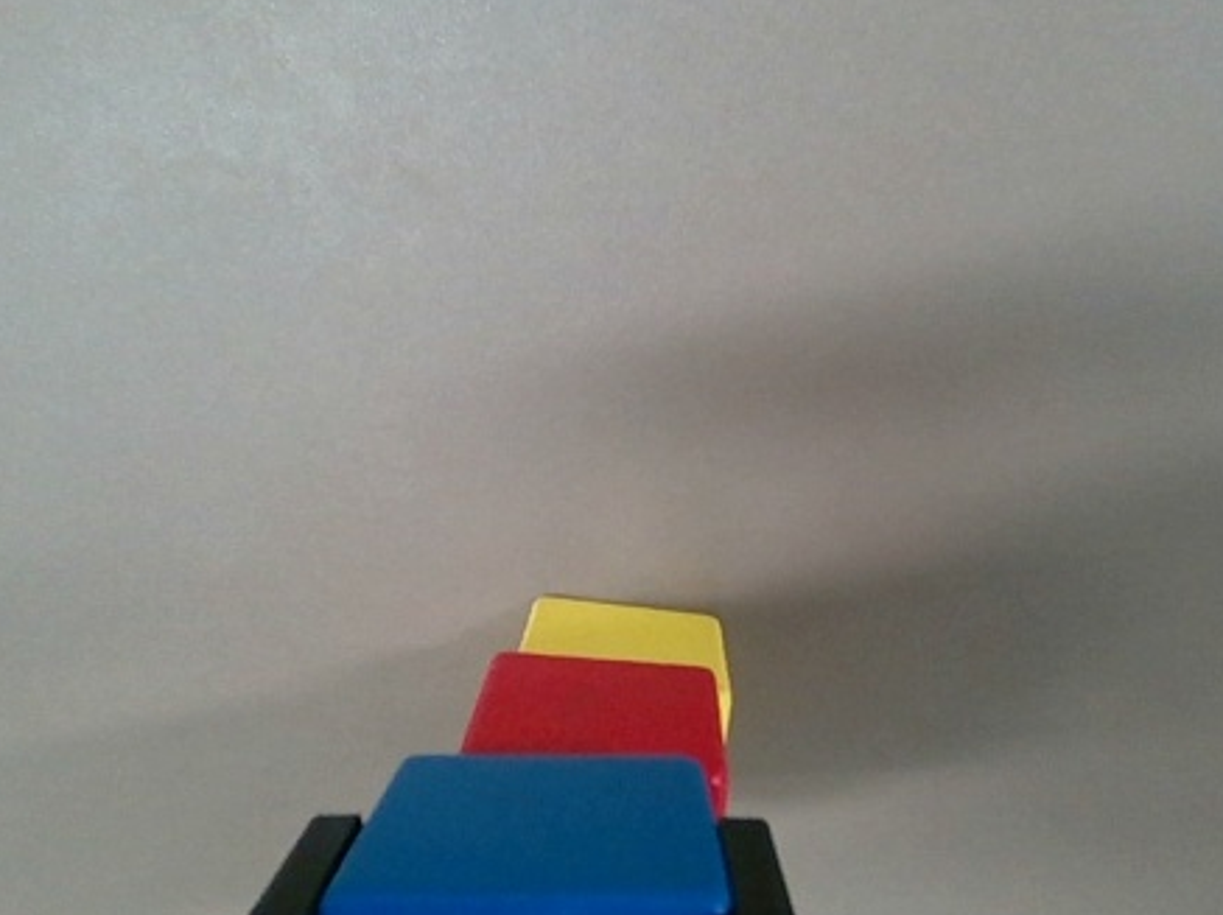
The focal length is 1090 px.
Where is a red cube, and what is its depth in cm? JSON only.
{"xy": [544, 703], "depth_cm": 20.9}
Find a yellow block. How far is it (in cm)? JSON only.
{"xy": [569, 628], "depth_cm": 26.0}
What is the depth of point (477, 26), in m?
0.253
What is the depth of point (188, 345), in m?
0.273
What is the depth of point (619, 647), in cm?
25.1
